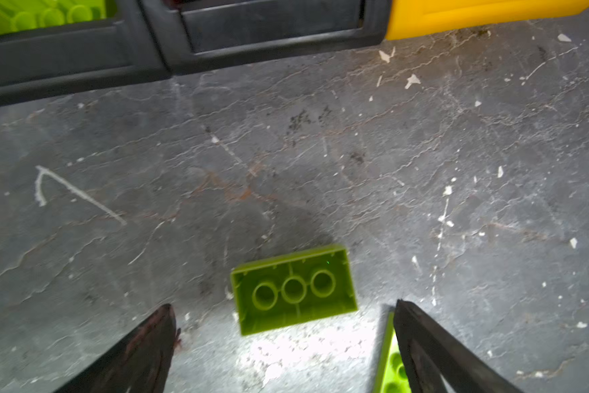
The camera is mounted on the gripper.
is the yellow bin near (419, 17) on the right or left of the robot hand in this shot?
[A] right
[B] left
A
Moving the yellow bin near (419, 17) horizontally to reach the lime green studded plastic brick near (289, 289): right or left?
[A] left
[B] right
A
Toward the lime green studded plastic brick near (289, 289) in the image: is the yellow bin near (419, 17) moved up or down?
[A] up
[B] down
B
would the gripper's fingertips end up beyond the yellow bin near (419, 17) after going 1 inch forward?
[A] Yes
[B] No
B
